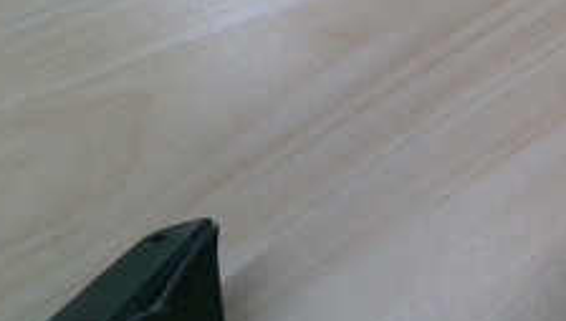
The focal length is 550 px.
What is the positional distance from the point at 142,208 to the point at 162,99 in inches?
1.19

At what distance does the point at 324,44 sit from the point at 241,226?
0.181 feet

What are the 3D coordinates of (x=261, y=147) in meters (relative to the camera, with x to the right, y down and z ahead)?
(-0.004, -0.003, 0.134)

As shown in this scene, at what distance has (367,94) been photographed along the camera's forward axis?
0.138m

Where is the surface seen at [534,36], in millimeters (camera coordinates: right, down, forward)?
(67, -33, 141)

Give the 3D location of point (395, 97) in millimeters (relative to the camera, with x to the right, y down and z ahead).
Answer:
(28, -16, 136)

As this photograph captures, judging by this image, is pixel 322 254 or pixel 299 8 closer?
pixel 322 254

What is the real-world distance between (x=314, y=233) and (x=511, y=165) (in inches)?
1.90

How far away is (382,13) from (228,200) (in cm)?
6.7

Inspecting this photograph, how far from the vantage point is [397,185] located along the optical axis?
0.404ft

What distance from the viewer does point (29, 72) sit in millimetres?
156

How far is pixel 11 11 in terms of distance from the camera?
0.556 feet

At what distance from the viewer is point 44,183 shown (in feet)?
0.448

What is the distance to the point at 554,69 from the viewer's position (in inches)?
5.28

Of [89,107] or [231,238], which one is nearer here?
[231,238]

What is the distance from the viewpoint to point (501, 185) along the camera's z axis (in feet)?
0.391

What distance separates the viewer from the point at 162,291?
2.97 inches

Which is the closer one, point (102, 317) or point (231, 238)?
point (102, 317)

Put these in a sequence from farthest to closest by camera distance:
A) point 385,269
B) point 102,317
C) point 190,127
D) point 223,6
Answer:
point 223,6 → point 190,127 → point 385,269 → point 102,317

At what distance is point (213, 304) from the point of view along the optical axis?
3.58 inches

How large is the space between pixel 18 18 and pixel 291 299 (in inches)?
4.41

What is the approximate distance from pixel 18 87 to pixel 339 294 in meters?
0.099

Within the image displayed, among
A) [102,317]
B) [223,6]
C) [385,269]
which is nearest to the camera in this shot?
[102,317]
